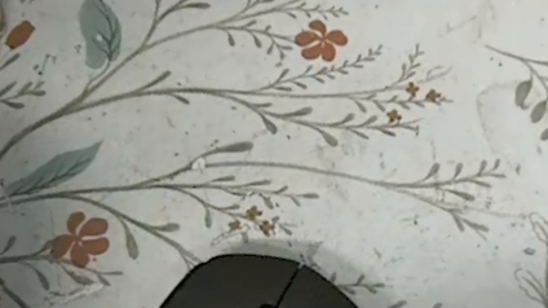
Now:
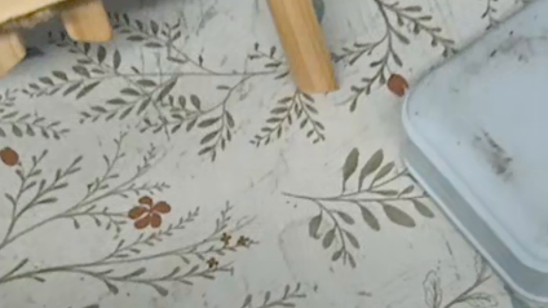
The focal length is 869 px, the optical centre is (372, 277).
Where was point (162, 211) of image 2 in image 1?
[336, 42]
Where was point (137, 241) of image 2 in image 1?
[304, 74]
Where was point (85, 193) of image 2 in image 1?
[245, 4]
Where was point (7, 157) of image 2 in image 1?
out of view
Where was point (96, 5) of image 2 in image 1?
out of view
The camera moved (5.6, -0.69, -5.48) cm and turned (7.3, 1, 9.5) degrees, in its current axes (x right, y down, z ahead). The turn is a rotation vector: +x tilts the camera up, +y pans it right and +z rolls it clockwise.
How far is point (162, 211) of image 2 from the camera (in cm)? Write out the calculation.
Match in image 1: (336, 42)
Lens distortion: small, but non-square pixels can throw off triangulation
Depth by eye ≈ 33.0 cm
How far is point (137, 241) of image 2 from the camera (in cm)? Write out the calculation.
Match in image 1: (304, 74)
Lens distortion: small, but non-square pixels can throw off triangulation
Depth by eye ≈ 32.4 cm
